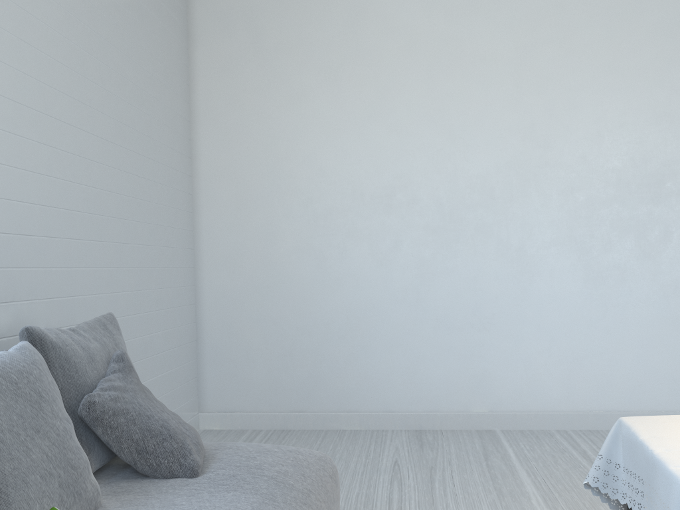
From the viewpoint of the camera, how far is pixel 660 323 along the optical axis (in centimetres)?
439

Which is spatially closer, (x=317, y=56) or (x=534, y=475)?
(x=534, y=475)

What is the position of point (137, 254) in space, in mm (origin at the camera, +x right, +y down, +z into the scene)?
(-1299, -75, 3770)

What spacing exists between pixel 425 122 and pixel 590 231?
1.50m

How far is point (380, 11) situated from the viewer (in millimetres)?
4625

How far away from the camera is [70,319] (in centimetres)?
300

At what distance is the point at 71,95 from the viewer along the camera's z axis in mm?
3068

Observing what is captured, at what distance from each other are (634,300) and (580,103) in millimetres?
1541

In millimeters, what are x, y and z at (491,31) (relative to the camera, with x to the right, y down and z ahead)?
(1168, -1803, 4533)

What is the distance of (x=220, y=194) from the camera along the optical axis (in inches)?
188

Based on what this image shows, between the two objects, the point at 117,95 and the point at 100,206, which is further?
the point at 117,95

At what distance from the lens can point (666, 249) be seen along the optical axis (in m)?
4.39

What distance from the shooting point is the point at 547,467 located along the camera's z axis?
11.9 feet

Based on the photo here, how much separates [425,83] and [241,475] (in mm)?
3440

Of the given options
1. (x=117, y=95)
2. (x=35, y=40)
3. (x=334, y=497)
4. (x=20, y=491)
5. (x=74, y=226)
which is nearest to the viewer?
(x=20, y=491)

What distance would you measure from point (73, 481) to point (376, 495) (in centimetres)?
194

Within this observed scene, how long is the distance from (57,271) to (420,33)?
3213 mm

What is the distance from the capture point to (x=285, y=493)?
81.3 inches

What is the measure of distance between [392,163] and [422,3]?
1265 mm

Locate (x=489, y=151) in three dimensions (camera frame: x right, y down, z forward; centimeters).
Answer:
(115, -88, 453)

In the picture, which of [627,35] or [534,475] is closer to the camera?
[534,475]

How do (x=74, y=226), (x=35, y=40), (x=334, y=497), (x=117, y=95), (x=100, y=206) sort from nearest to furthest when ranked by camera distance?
(x=334, y=497), (x=35, y=40), (x=74, y=226), (x=100, y=206), (x=117, y=95)

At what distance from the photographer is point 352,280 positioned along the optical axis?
465cm
